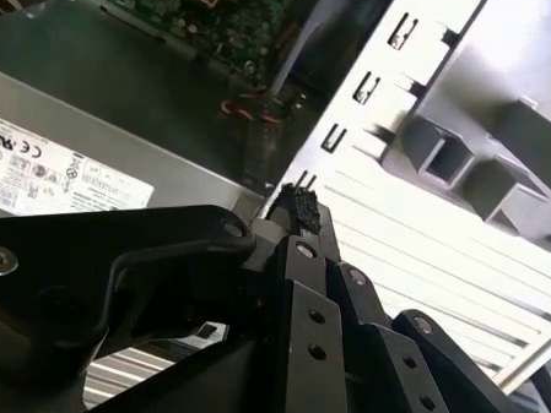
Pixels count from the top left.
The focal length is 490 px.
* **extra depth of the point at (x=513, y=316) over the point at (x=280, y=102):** 17.1 cm.
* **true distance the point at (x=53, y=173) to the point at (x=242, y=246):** 13.6 cm.
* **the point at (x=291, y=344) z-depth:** 7.8 cm.
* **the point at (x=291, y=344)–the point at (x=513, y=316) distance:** 45.6 cm.
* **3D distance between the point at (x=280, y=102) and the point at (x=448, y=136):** 13.7 cm.
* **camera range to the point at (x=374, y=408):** 8.2 cm.
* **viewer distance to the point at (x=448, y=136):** 35.3 cm.
